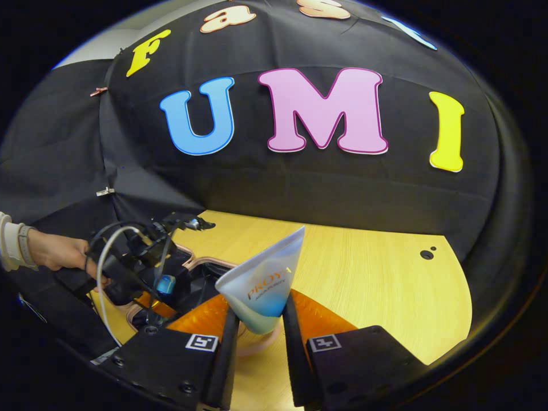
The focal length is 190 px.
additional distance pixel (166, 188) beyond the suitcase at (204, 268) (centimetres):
42
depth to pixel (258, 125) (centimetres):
55
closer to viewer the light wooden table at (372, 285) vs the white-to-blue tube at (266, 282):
white-to-blue tube
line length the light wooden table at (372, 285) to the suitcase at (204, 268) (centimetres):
45
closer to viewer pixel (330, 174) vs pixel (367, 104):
pixel (367, 104)
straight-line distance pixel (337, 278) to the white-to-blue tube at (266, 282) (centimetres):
43
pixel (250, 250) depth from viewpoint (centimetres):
60
